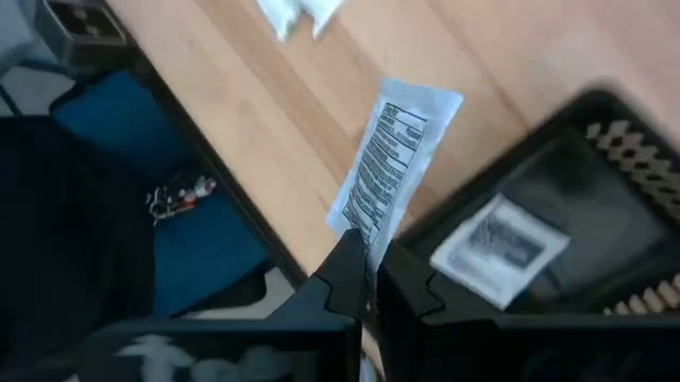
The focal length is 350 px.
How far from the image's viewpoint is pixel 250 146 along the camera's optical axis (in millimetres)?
258

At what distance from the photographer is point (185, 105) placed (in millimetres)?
275

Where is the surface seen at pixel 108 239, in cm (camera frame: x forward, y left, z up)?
(53.3, 35.5, -7.6)

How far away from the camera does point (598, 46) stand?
0.159m

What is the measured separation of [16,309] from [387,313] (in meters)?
0.566

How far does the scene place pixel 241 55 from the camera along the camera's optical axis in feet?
0.794

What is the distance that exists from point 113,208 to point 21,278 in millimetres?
143

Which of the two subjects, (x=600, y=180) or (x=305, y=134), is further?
(x=305, y=134)

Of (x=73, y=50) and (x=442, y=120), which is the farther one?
(x=73, y=50)

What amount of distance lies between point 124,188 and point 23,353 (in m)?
0.253

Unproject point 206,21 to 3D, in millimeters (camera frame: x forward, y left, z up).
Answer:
(248, 95, 121)

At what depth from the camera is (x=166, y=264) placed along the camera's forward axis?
588mm

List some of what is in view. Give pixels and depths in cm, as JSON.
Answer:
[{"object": "black tray", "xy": [595, 202], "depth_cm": 17.2}]

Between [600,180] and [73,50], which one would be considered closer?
[600,180]

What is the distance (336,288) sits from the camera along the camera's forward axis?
0.224ft

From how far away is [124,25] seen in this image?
0.928 ft

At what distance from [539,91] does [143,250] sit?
0.594 m

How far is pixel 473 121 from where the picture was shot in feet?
0.622
